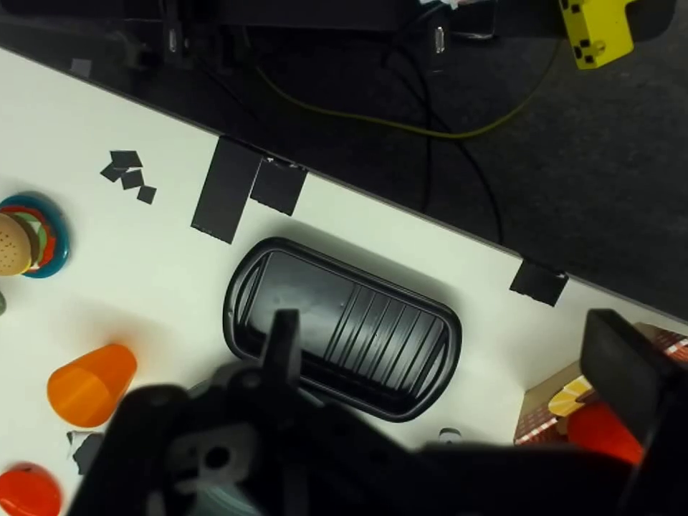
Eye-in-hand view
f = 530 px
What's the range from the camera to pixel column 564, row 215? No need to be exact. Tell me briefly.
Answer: Measured from the camera, pixel column 564, row 215 is 1.29 meters away.
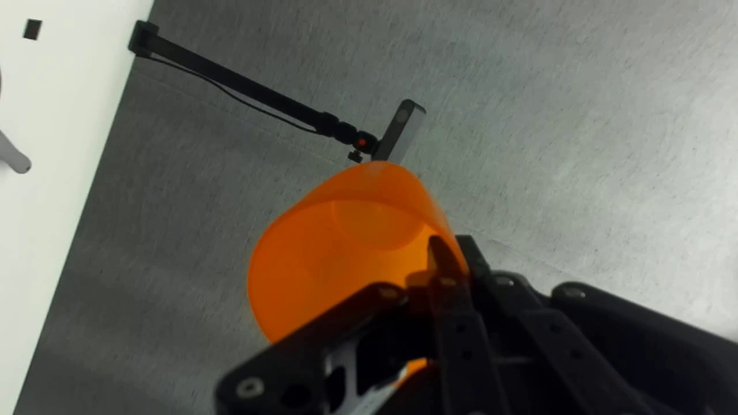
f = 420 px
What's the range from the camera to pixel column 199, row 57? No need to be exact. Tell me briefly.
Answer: Measured from the camera, pixel column 199, row 57 is 0.67 meters away.
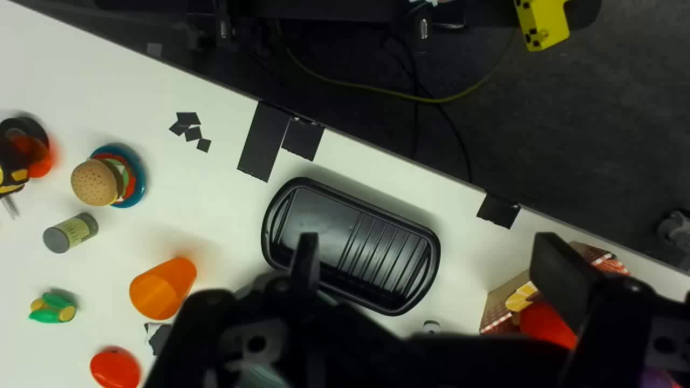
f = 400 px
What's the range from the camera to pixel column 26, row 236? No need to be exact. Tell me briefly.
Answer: Measured from the camera, pixel column 26, row 236 is 0.68 meters away.
